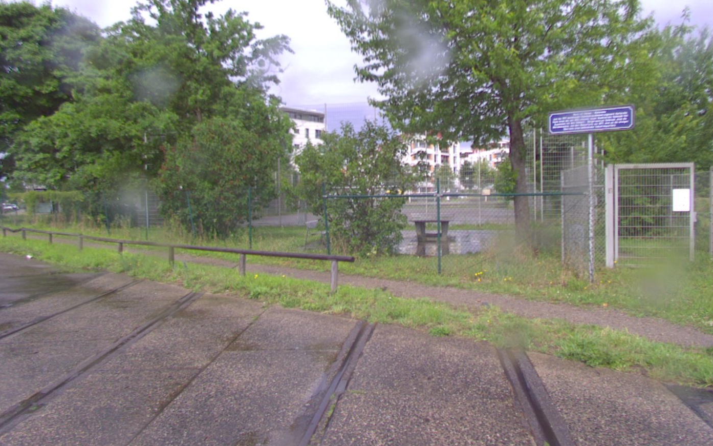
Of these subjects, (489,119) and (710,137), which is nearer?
(489,119)

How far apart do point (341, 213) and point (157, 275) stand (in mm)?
4247

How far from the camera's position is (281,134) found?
2104 cm

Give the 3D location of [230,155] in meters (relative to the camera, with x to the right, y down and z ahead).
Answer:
(-3.95, -2.08, 16.09)

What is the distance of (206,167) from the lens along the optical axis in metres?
17.0

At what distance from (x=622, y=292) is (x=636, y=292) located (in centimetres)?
24

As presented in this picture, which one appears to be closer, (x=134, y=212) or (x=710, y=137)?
(x=710, y=137)

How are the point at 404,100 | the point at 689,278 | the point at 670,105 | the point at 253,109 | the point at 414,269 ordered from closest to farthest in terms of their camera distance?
the point at 689,278
the point at 414,269
the point at 404,100
the point at 253,109
the point at 670,105

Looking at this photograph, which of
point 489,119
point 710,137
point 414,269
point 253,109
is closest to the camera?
point 414,269

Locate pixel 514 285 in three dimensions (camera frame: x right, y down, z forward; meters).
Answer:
(2.66, 1.02, 8.52)

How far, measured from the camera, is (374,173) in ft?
43.0

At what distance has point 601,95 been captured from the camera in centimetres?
917

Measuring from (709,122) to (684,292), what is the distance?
36.3 ft

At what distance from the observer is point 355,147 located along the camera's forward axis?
1285 centimetres

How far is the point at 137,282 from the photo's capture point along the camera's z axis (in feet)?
33.7

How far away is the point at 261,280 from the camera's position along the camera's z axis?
10.6 m

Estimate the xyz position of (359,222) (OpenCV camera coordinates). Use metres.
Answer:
(0.07, -0.03, 12.38)

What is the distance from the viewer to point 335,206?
40.4 feet

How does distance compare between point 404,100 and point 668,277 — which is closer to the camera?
point 668,277

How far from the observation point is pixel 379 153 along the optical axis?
14340mm

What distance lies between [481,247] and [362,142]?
429 centimetres

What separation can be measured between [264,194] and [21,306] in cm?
1006

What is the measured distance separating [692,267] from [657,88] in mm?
3764
